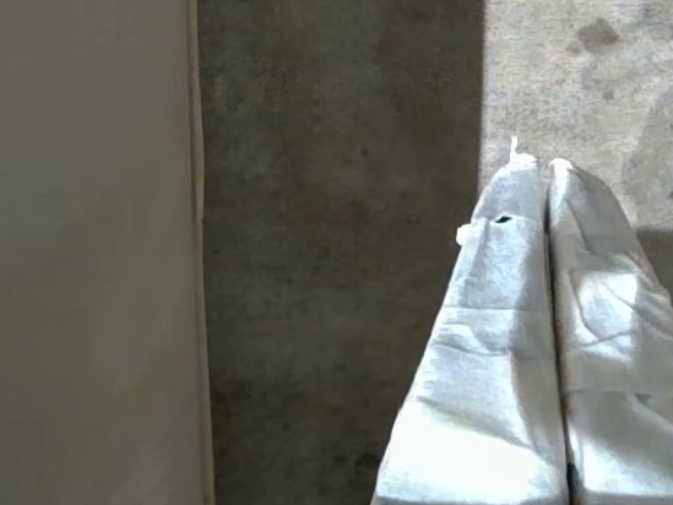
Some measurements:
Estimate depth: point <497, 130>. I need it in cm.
Close to 49.6 cm.
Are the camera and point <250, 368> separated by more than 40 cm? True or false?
True.
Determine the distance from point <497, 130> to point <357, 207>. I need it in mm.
Just about 104 mm.
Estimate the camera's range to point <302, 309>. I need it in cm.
I'd say 55.1 cm.
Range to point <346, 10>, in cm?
Its depth is about 49.4 cm.
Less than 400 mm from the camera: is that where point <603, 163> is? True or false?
False.
